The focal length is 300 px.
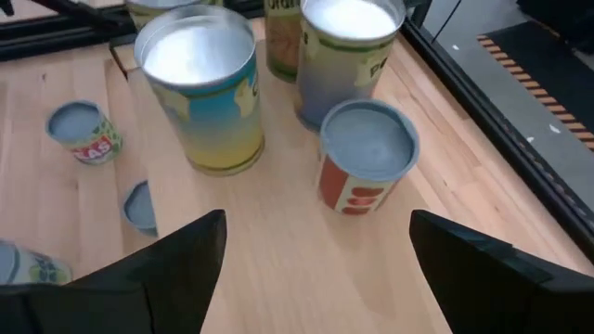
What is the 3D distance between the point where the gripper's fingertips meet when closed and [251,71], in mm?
109

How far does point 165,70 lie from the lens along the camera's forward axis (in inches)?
6.41

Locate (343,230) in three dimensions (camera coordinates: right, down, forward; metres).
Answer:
(0.036, 0.045, 0.221)

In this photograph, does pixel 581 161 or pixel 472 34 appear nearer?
pixel 581 161

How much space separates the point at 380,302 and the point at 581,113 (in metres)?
2.202

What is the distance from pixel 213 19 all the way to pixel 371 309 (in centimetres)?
21.2

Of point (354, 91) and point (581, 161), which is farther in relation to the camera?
point (581, 161)

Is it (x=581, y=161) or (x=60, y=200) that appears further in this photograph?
(x=581, y=161)

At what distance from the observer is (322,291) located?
0.652ft

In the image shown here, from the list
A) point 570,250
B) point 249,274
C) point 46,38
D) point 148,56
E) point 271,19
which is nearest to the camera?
point 148,56

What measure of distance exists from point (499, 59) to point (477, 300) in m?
2.342

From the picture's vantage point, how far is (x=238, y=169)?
0.236 meters

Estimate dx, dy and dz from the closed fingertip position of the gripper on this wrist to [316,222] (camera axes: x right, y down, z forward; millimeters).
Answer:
(5, 21, 114)

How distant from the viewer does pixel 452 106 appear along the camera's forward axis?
48.6 cm

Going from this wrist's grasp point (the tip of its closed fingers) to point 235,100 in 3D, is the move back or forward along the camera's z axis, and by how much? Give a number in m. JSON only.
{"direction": "forward", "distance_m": 0.070}

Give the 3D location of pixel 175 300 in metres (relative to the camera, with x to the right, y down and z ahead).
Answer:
(-0.028, 0.031, 0.070)

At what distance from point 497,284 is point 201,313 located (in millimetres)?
76

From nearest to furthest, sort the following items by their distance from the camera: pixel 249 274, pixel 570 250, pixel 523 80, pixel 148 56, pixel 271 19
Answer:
pixel 148 56
pixel 249 274
pixel 271 19
pixel 570 250
pixel 523 80

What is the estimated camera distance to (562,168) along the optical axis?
4.900 feet

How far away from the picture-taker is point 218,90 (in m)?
0.165

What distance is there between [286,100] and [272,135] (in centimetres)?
4.3

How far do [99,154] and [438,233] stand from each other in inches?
16.79

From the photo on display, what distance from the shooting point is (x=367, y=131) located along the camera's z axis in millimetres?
205

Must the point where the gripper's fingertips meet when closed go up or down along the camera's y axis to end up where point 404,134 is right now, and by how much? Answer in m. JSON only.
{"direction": "up", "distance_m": 0.043}

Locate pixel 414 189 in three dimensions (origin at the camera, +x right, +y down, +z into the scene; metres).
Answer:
(0.096, 0.016, 0.240)

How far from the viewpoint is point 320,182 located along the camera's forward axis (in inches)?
8.59

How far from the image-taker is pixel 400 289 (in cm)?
20.1
